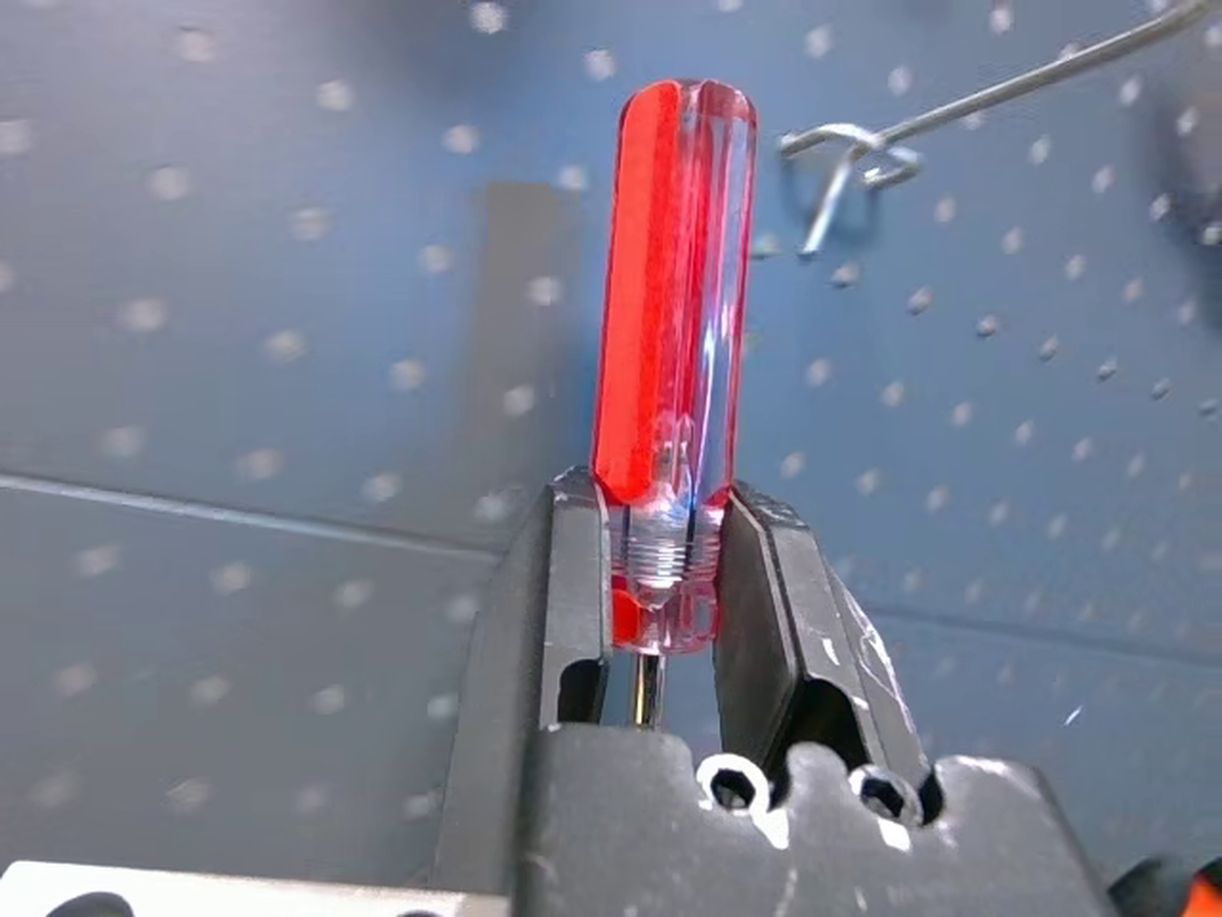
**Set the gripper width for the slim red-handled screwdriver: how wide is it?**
Around 22 millimeters.

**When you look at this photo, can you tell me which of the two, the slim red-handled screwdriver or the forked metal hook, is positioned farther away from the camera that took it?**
The forked metal hook.

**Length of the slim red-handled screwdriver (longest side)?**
Around 87 millimeters.

